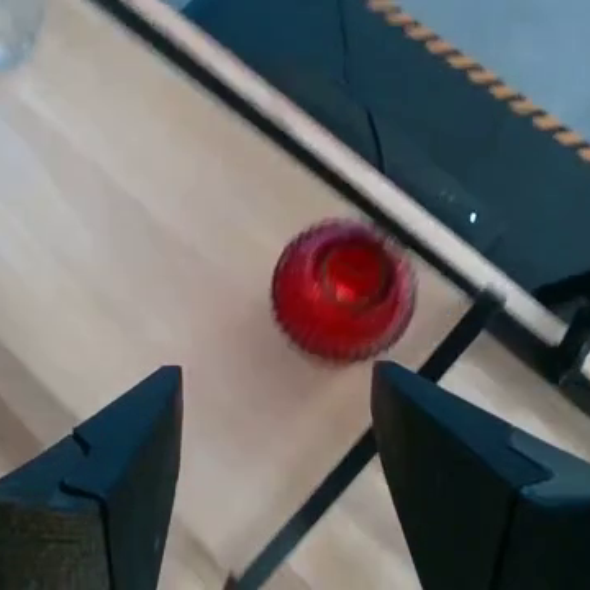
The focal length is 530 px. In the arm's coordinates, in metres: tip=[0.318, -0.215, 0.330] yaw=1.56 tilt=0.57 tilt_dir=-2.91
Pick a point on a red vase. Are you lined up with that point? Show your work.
Red vase: pixel (343, 277)
Spot straight below the gripper: (301, 394)
Error right in the picture ≈ 0.018 m
Error up in the picture ≈ 0.038 m
Picture right, in the arm's axes = (cos(yaw), sin(yaw)) = (cos(1.56), sin(1.56)) = (0.011, 1.000)
Picture up, in the arm's axes = (-sin(yaw), cos(yaw)) = (-1.000, 0.011)
Move = error right × picture right + error up × picture up = 0.018 × (0.011, 1.000) + 0.038 × (-1.000, 0.011) = (-0.038, 0.018) m
Target = tip + move = (0.318, -0.215) + (-0.038, 0.018) = (0.280, -0.197) m
Distance to move = √((-0.038)² + 0.018²) = 0.042 m
Lined up (within 0.02 m)? 0.042 ≥ 0.02, so no
